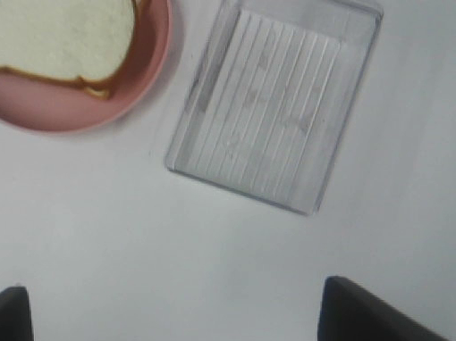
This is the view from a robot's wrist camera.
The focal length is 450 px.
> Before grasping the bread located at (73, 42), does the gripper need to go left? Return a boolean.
True
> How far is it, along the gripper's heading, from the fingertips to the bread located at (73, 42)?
297 millimeters
